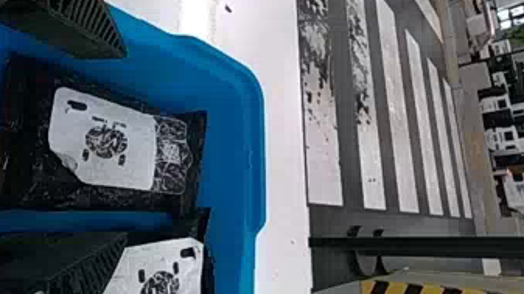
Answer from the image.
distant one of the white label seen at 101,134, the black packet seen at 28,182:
the white label
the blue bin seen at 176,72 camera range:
9.2 inches
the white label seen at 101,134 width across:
2.6 inches
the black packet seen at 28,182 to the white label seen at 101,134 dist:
1.8 inches
